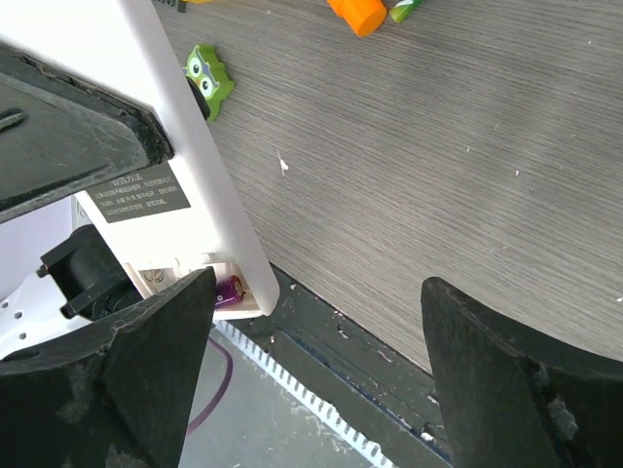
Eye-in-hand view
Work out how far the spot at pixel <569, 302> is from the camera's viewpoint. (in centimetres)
The estimated depth of the spot at pixel <569, 302> from the camera is 25.7 centimetres.

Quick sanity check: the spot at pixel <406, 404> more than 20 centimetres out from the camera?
yep

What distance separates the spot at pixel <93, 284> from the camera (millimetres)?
The z-distance from the camera to the spot at pixel <93, 284> is 363 millimetres.

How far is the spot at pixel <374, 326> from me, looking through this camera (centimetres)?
The spot at pixel <374, 326> sits 35.9 centimetres from the camera.

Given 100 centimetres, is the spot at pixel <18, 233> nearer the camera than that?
yep

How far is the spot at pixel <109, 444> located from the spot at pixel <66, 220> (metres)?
The real-world distance between the spot at pixel <109, 444> and the spot at pixel <66, 220> is approximately 0.705 metres.

